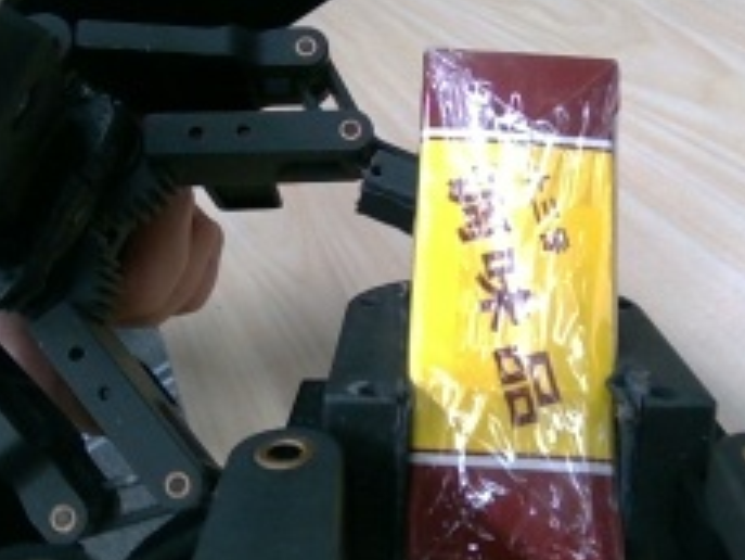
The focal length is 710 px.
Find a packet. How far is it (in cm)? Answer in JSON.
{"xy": [518, 314], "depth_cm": 8.4}
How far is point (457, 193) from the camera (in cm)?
8.7
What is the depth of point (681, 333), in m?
0.219
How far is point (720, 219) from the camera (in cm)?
23.9
